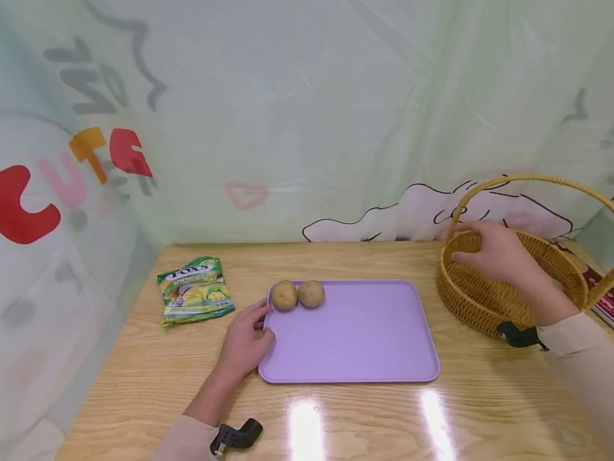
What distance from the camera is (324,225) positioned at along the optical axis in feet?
2.289

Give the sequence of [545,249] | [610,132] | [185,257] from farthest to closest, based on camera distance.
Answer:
1. [185,257]
2. [545,249]
3. [610,132]

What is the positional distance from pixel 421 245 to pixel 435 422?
398 millimetres

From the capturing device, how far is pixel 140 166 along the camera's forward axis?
0.577 meters

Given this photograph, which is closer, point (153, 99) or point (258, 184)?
point (153, 99)

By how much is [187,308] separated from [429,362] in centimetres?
44.6

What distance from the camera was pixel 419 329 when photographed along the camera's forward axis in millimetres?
541

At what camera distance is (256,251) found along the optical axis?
2.452ft

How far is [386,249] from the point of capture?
2.339 feet

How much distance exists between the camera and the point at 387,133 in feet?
1.598

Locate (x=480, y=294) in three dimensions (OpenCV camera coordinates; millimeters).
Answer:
(350, 142, 602)

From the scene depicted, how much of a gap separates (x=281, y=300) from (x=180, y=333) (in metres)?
0.201

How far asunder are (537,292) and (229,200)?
0.521 metres

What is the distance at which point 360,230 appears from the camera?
2.370ft

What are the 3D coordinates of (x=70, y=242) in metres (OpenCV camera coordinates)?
(-0.347, 0.020, 0.465)

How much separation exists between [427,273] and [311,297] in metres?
0.259

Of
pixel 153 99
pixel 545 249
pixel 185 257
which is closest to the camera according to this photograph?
pixel 153 99

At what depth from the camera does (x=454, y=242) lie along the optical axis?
2.127ft

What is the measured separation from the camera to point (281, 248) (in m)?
0.753

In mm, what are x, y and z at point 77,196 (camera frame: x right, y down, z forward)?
(-344, -56, 475)

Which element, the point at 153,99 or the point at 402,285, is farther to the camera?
the point at 402,285

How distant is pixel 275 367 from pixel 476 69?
0.595 m

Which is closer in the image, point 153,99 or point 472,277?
point 153,99
